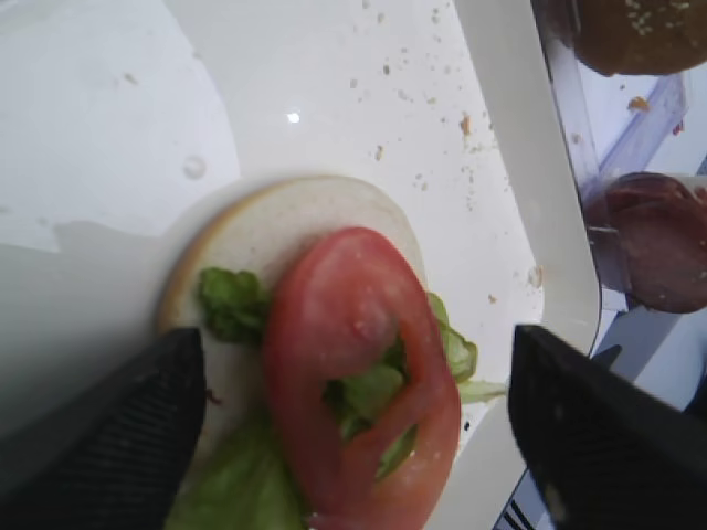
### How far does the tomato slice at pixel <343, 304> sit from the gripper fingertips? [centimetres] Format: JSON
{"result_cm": 1.6}

